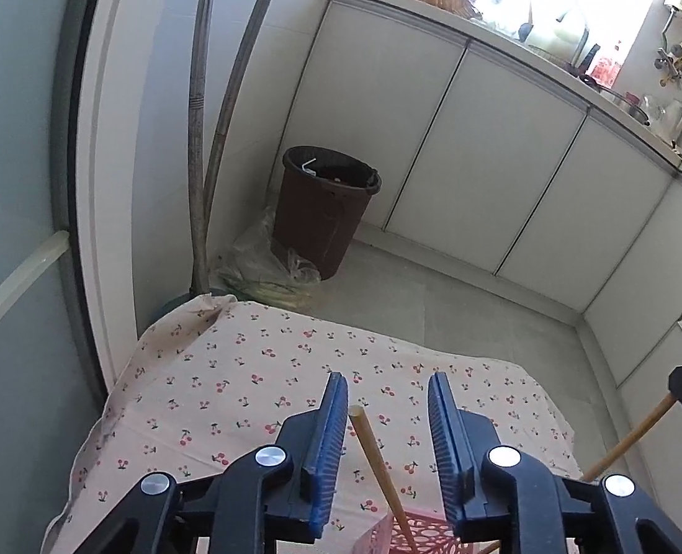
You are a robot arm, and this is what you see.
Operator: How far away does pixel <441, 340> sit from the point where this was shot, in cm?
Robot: It's roughly 101.4 cm from the lens.
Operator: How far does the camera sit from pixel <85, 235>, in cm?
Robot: The depth is 24.7 cm.
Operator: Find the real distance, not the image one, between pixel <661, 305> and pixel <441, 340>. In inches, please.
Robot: They're about 27.0 in apart.
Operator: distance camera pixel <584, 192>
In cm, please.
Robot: Its depth is about 99.4 cm.
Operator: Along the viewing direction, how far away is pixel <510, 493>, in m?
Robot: Looks like 0.064 m.
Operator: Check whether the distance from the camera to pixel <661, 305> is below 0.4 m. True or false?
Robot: False.
